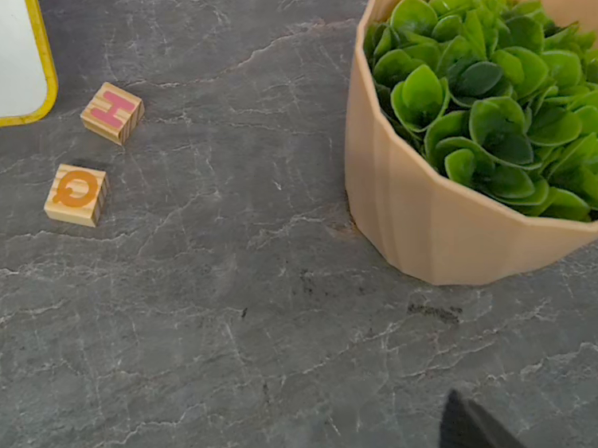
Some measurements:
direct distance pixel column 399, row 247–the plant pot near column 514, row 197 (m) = 0.07
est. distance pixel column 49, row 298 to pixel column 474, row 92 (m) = 0.24
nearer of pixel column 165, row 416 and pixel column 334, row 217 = pixel column 165, row 416
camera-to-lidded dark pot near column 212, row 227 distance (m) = No lidded dark pot in this image.
